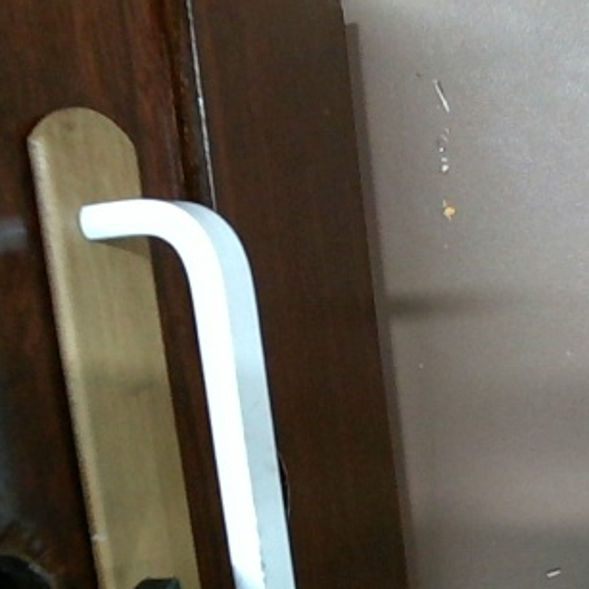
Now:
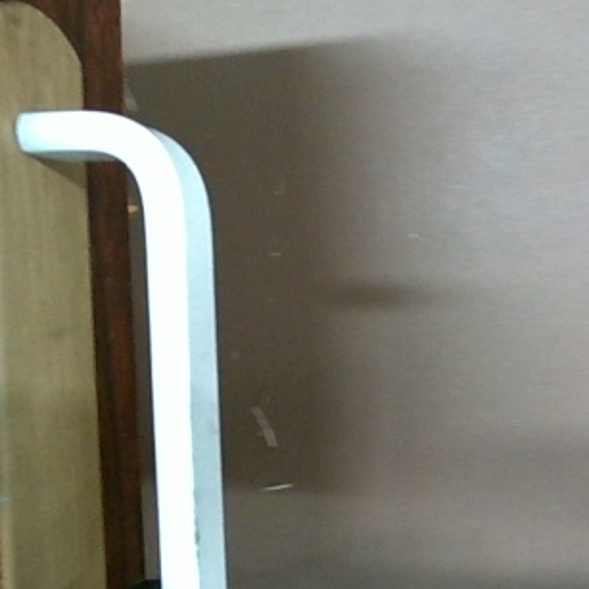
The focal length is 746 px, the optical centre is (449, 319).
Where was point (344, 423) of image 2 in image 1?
out of view
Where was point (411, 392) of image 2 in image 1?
out of view
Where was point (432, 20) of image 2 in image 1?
out of view
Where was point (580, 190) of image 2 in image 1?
out of view
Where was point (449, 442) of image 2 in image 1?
out of view
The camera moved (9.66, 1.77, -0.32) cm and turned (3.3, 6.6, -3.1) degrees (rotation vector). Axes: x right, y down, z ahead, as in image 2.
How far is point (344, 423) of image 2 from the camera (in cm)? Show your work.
Match in image 1: out of view, so can't triangulate
Estimated depth ~ 28.6 cm
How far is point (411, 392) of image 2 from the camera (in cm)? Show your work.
Match in image 1: out of view, so can't triangulate
Estimated depth ~ 28.1 cm
